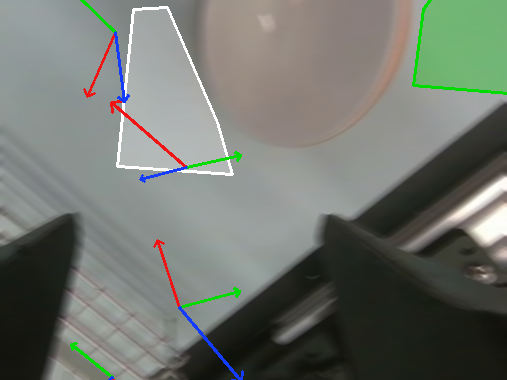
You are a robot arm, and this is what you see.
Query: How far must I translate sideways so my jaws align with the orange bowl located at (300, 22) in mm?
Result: right: 61
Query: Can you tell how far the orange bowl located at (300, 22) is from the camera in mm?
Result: 258
